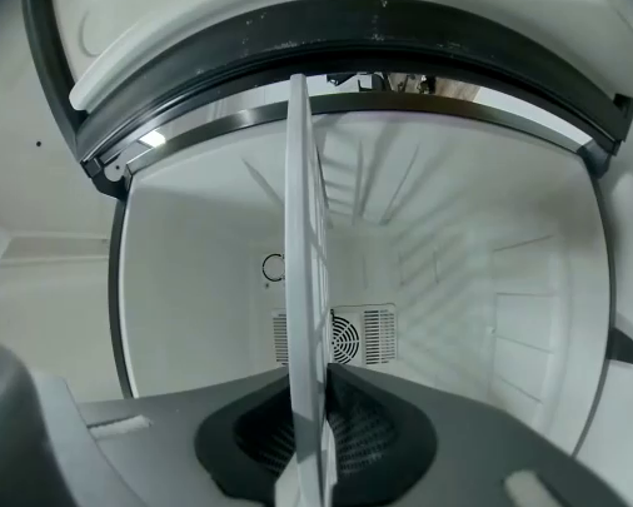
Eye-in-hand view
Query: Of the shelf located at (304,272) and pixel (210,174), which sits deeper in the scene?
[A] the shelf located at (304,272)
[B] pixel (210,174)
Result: B
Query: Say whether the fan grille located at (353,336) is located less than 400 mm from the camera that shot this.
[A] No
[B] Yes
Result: B
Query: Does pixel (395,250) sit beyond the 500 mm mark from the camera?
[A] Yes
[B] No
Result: B
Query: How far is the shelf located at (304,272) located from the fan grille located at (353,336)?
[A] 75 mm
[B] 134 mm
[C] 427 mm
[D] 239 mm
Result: D
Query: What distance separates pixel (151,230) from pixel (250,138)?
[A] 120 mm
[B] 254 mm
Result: A
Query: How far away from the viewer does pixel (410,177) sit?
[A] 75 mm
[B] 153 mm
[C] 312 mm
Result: B
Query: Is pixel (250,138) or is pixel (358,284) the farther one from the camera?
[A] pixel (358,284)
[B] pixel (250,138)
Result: A
